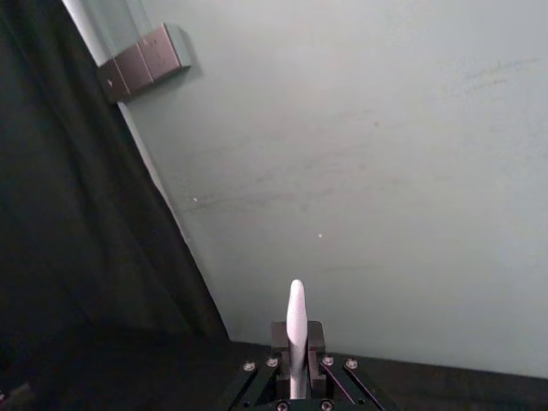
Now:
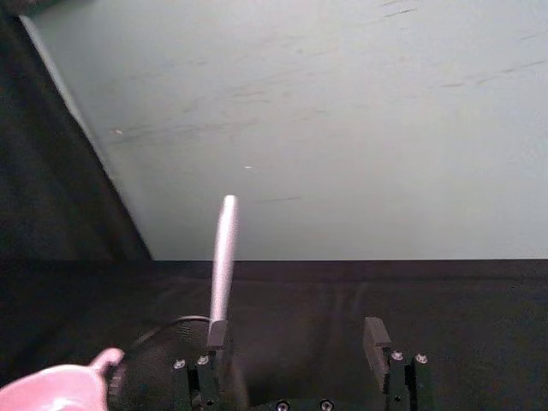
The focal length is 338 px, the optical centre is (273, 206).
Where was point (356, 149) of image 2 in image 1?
[441, 220]
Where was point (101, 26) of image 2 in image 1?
[184, 106]
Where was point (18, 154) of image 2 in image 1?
[107, 222]
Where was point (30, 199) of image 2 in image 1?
[115, 262]
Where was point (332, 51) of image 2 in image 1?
[412, 124]
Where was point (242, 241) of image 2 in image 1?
[314, 309]
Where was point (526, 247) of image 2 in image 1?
out of view
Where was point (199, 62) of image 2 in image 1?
[273, 136]
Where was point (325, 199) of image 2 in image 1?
[405, 270]
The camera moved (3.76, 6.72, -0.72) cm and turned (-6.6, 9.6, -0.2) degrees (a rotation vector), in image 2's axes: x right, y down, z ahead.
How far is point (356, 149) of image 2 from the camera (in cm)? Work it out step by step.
In image 1: (441, 220)
Lens distortion: small
Without the rotation = (441, 220) rotated by (6.6, -9.6, 0.2) degrees = (375, 182)
Disparity in y = 182 − 149 = 33 px
Pixels from centre = 182 − 206 = -24 px
Depth = (focal length × move down − pixels from centre × move ahead) / disparity = (338 × 6.72 − (-24) × (-0.72)) / 33 = (2271.36 − 17.28) / 33 = 2254.08 / 33 = 68.3 cm
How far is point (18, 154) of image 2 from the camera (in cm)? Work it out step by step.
In image 1: (107, 222)
Lens distortion: small
Without the rotation = (107, 222) rotated by (6.6, -9.6, 0.2) degrees = (29, 182)
Disparity in y = 182 − 154 = 28 px
Pixels from centre = 182 − 206 = -24 px
Depth = (focal length × move down − pixels from centre × move ahead) / disparity = (338 × 6.72 − (-24) × (-0.72)) / 28 = (2271.36 − 17.28) / 28 = 2254.08 / 28 = 80.5 cm
